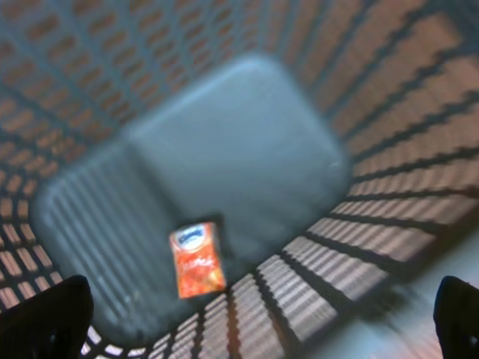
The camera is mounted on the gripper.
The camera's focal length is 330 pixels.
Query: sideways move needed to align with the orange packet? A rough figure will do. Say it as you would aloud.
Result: seven centimetres left
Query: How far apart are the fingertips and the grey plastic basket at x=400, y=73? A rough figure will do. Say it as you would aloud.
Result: twenty-four centimetres
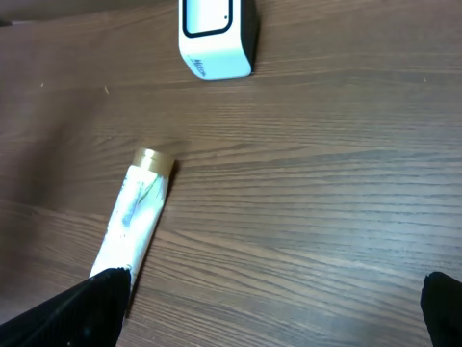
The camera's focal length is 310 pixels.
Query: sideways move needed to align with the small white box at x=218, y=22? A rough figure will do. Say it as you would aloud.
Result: seven centimetres left
